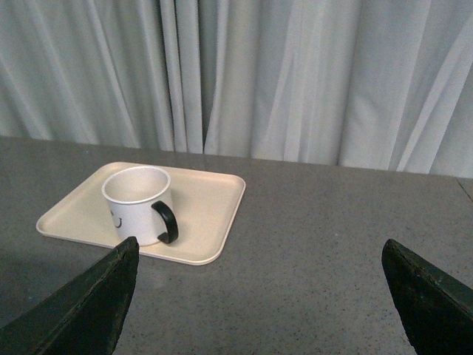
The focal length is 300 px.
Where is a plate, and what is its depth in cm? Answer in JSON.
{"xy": [207, 214], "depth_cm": 49.7}
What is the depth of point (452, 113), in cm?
50.6
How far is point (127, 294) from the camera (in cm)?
9.0
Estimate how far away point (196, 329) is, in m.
0.327
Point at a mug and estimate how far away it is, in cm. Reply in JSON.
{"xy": [137, 204], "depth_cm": 38.5}
